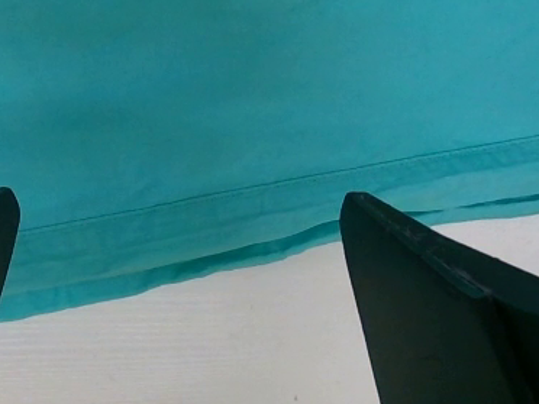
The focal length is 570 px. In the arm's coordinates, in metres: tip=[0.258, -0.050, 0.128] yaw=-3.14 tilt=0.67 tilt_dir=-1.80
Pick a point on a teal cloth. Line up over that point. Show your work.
Teal cloth: at (181, 10)
Going straight down, the gripper lands at: (146, 119)
Offset right in the picture ≈ 0.016 m
Offset up in the picture ≈ 0.047 m
Picture right, in the arm's axes = (cos(yaw), sin(yaw)) = (cos(-3.14), sin(-3.14)) = (-1.000, -0.002)
Picture up, in the arm's axes = (-sin(yaw), cos(yaw)) = (0.002, -1.000)
Move = offset right × picture right + offset up × picture up = 0.016 × (-1.000, -0.002) + 0.047 × (0.002, -1.000) = (-0.016, -0.047) m
New position = tip + move = (0.258, -0.050) + (-0.016, -0.047) = (0.242, -0.097) m
Distance to move = √((-0.016)² + (-0.047)²) = 0.050 m
Lined up to begin with (within 0.02 m)? 0.050 ≥ 0.02, so no
